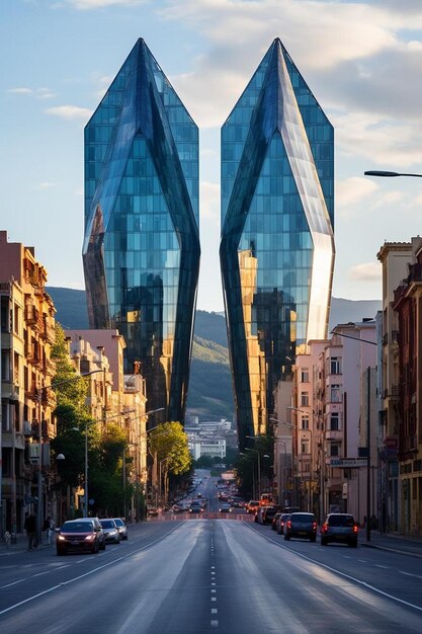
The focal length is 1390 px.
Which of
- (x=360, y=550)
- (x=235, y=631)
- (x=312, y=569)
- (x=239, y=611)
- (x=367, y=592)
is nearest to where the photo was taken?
(x=235, y=631)

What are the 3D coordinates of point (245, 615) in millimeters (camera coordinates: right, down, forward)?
(714, 6180, 28844)

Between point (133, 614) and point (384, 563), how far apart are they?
28362 millimetres

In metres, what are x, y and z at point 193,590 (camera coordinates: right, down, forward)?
(-0.46, 7.38, 37.50)

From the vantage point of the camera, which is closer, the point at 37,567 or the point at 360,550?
the point at 37,567

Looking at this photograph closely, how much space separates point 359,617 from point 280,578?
49.2ft

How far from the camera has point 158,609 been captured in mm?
30953

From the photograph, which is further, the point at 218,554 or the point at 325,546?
the point at 325,546

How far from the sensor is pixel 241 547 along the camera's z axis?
245 ft

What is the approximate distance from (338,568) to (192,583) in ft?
36.2

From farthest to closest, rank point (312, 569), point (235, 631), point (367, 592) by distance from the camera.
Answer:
point (312, 569), point (367, 592), point (235, 631)

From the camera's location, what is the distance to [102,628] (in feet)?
84.8

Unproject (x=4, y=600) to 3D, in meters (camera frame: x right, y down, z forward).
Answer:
(-5.17, 7.08, 34.81)

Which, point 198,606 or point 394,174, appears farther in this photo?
point 394,174

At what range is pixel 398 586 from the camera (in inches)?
1553

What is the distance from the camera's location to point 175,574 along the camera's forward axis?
46812 mm

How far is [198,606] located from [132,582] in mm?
10309

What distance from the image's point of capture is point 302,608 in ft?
101

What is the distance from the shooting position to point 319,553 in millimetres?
67125

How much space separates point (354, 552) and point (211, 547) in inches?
357

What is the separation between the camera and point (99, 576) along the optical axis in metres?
45.5

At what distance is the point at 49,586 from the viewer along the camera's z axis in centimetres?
4019

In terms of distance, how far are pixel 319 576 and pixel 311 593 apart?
28.9ft
